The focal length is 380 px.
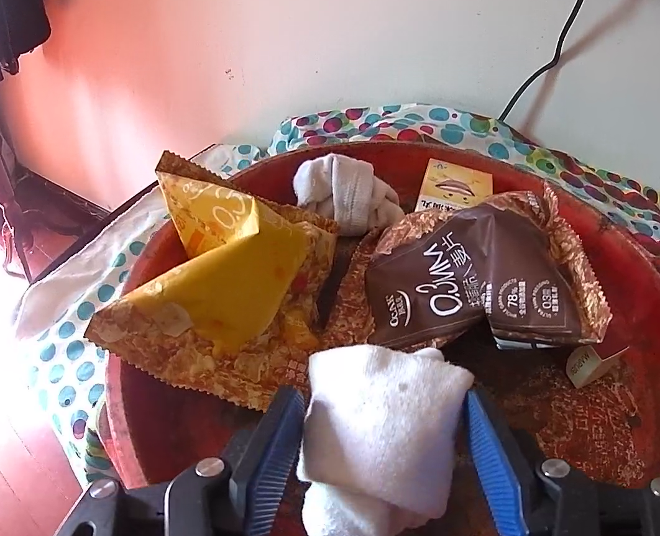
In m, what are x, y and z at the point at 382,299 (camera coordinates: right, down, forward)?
(0.023, 0.014, 0.166)

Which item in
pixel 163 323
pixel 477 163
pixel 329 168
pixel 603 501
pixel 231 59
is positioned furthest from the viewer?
pixel 231 59

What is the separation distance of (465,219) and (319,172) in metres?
0.104

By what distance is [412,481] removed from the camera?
0.096 m

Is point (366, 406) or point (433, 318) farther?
point (433, 318)

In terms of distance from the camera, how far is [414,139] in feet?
1.225

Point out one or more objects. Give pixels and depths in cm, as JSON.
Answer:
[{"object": "yellow snack bag", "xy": [227, 284], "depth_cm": 14.0}, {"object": "grey knotted sock", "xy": [339, 191], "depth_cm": 22.5}, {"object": "brown snack bag", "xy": [470, 284], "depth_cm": 14.3}, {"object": "rolled white sock", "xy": [383, 446], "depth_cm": 10.0}]

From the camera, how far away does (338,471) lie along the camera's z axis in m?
0.100

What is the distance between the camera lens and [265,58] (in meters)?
0.526

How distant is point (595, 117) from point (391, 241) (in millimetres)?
364

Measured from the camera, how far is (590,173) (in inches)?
14.36

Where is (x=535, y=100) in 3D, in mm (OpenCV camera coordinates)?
(237, -206, 378)

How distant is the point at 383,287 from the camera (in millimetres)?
168

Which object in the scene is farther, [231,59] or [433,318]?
[231,59]

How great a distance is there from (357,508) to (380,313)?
0.278 ft

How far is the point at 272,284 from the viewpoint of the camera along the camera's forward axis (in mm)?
149

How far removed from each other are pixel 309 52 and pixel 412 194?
1.097ft

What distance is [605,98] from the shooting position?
32.6 cm
